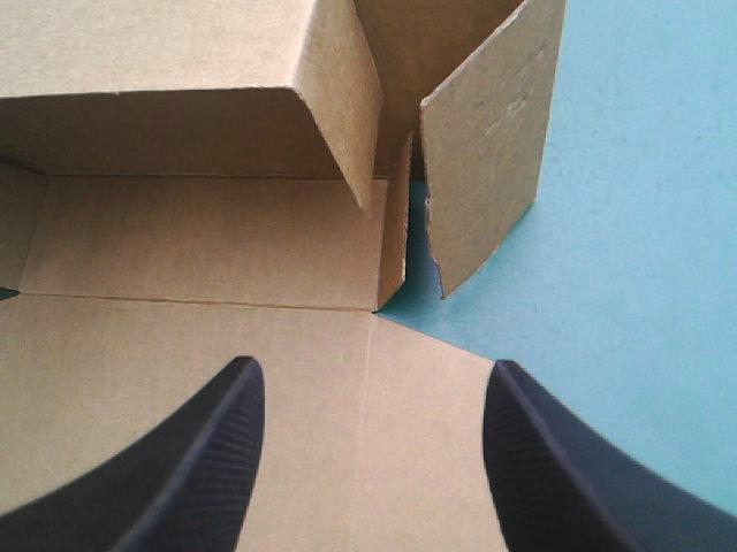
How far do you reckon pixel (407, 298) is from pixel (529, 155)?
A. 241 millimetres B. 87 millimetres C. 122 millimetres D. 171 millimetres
C. 122 millimetres
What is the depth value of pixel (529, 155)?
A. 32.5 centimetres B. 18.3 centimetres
A. 32.5 centimetres
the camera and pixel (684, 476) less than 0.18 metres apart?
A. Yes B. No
B. No
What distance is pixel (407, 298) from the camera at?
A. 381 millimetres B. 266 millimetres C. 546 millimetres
A. 381 millimetres
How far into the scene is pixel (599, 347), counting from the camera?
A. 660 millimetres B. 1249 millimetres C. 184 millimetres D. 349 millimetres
D. 349 millimetres
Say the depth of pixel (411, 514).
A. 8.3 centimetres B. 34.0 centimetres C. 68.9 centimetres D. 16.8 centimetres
B. 34.0 centimetres
